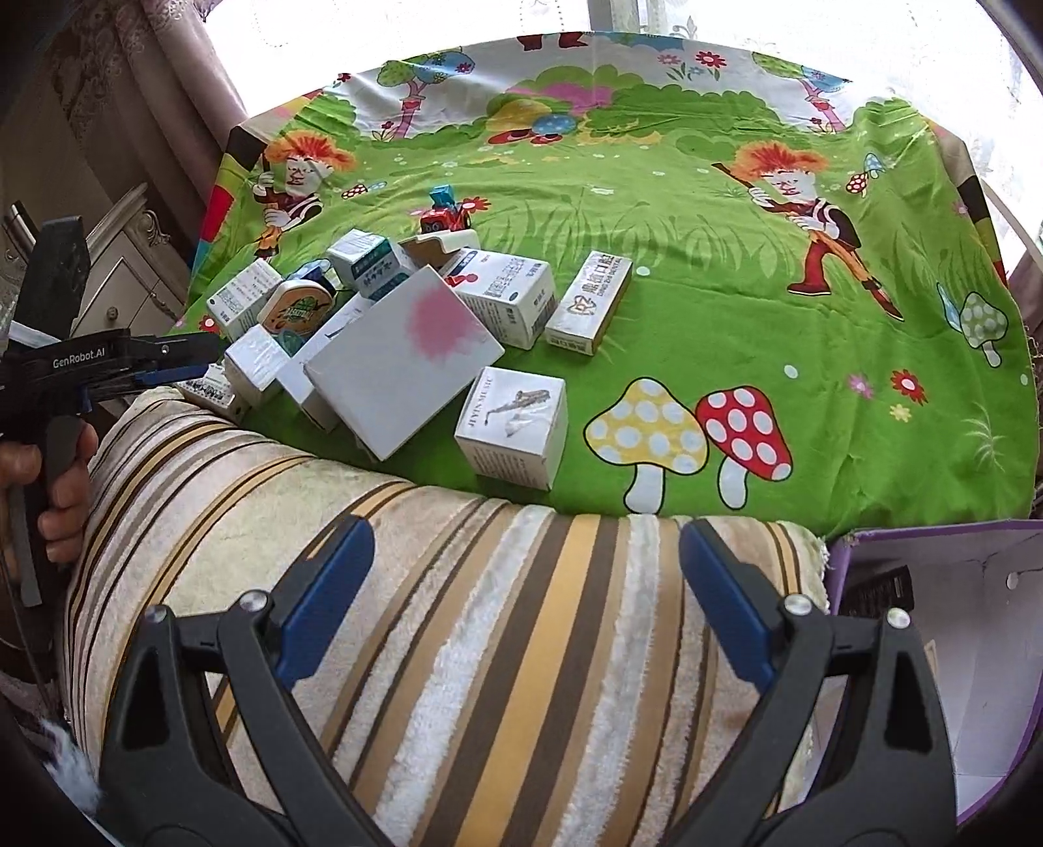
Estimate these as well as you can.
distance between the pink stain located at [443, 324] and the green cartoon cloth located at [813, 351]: 9 in
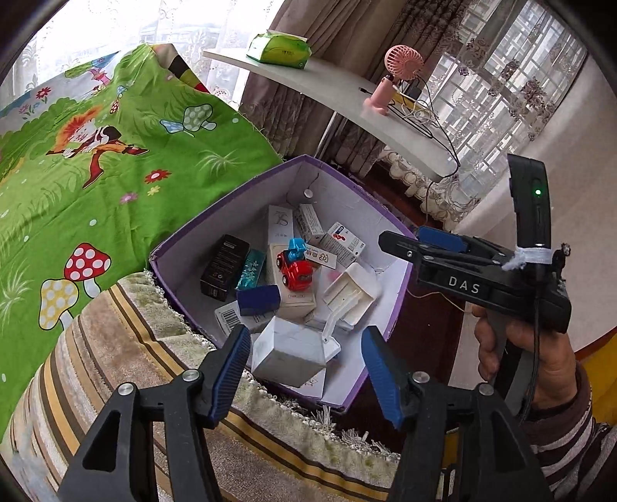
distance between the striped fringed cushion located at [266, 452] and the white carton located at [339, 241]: 13 in
